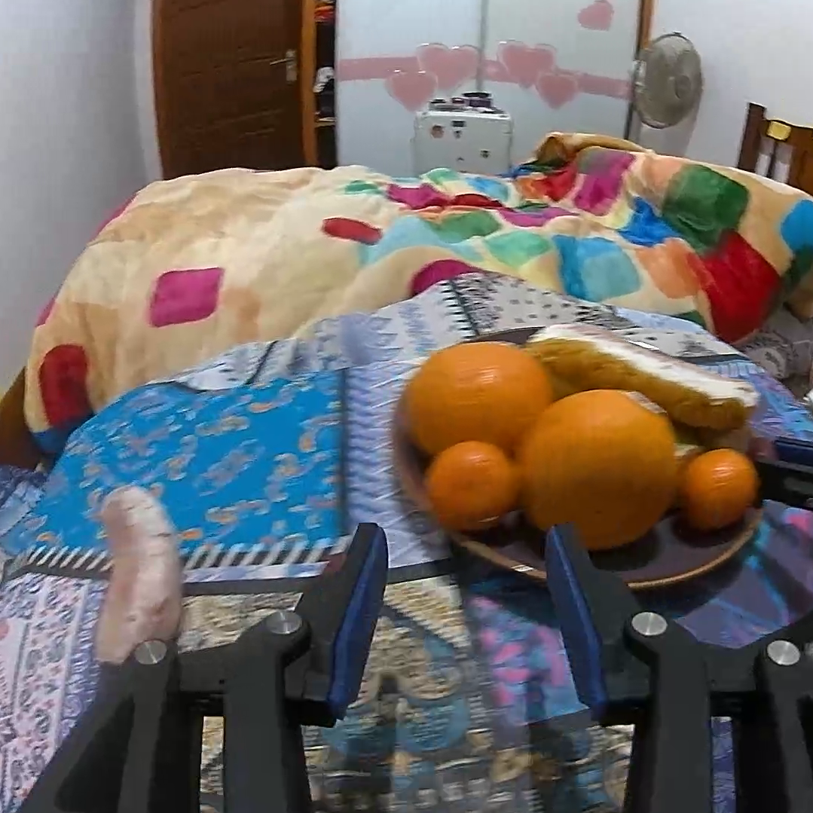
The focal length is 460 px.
Q1. Would you need to subtract from the plate at (670, 556)'s x-coordinate to reach the centre's x?
A) yes
B) no
A1. A

Q2. Which way should the wooden headboard at (778, 158) slide to get closer to the centre of the photo, left or right?
A) right
B) left
A2. B

